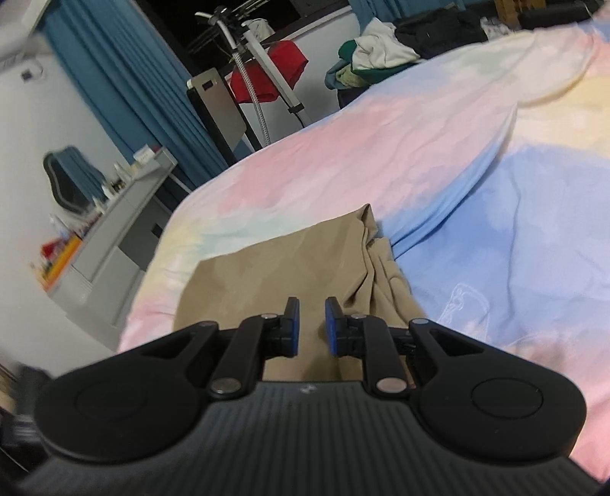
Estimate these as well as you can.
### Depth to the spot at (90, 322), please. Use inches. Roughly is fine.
around 41 inches

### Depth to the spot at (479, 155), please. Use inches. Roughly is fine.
around 11 inches

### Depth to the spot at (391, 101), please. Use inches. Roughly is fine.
around 19 inches

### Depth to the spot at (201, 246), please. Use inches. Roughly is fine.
around 19 inches

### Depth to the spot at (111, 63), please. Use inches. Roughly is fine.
around 51 inches

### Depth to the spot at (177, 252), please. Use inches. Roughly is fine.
around 21 inches

